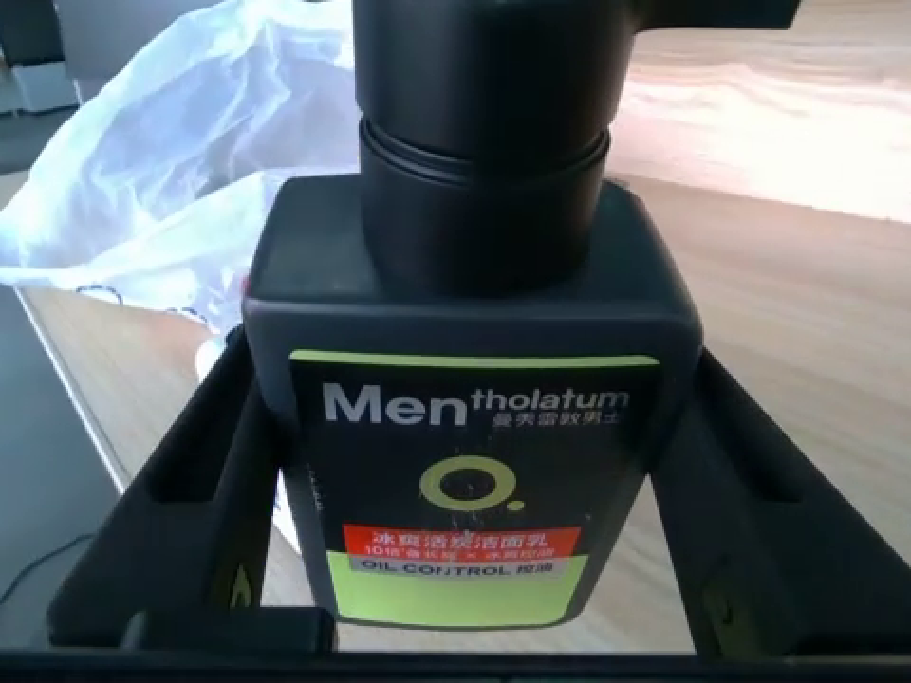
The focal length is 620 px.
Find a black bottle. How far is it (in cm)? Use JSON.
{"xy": [475, 323], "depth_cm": 8.3}
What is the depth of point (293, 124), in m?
0.551
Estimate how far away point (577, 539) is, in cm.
11.4
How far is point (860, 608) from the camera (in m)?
0.063
